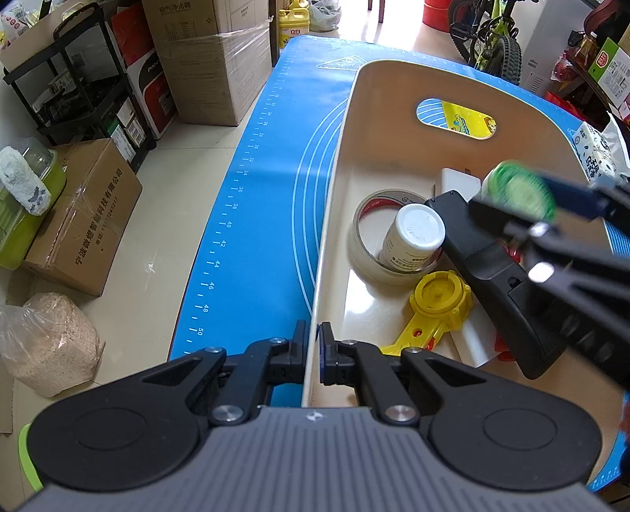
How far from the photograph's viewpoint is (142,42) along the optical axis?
60.6 cm

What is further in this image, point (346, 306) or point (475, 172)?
point (475, 172)

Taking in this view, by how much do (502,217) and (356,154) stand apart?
0.584 ft

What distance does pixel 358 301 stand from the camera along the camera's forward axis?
23.1 centimetres

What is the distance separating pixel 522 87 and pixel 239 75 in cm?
139.3

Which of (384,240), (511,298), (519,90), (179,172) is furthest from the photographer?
(179,172)

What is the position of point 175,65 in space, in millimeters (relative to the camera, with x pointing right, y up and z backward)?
(-448, 619, -712)

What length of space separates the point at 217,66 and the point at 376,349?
936mm

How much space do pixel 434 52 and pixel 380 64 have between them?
1.691 metres

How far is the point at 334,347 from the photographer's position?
4.23 inches

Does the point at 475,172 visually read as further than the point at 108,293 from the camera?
No

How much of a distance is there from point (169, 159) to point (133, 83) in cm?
31.0

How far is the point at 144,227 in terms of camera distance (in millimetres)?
776

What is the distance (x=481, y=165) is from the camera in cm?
26.2

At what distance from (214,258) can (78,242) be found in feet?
1.995

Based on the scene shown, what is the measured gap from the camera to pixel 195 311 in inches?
8.90

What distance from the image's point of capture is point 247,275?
240 millimetres

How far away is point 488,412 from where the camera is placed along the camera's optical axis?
0.173ft

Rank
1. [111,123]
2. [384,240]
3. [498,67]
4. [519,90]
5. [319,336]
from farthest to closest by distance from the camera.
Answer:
[111,123] → [498,67] → [519,90] → [384,240] → [319,336]

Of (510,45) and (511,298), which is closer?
(511,298)

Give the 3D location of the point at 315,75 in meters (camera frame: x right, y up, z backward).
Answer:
(-0.001, 0.265, -0.365)

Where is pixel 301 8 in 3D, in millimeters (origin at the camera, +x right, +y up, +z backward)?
(-75, 1291, -1106)

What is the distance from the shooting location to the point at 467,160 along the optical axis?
0.263 metres
